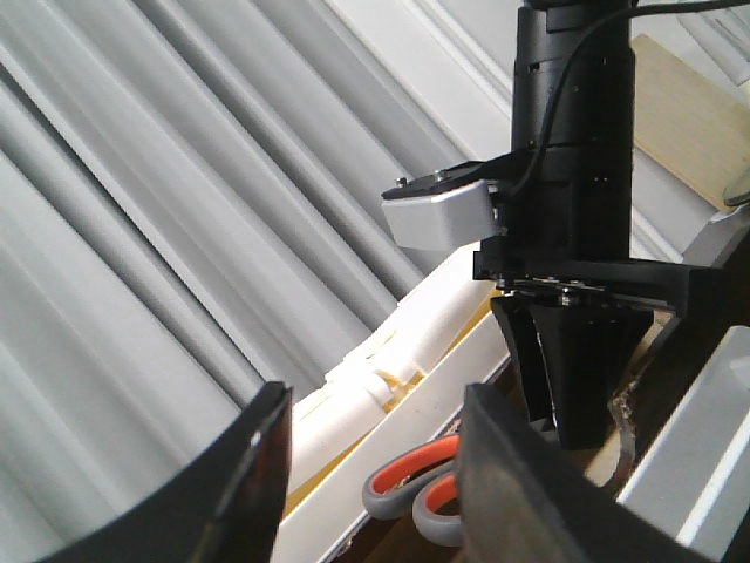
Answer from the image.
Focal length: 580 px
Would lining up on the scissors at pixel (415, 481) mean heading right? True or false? True.
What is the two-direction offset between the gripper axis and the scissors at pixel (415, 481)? Right by 1.8cm, then down by 10.2cm.
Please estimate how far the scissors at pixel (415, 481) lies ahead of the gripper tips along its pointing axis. Around 9.9cm.
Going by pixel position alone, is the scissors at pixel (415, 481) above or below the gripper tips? Below.
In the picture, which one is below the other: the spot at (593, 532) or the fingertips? The spot at (593, 532).
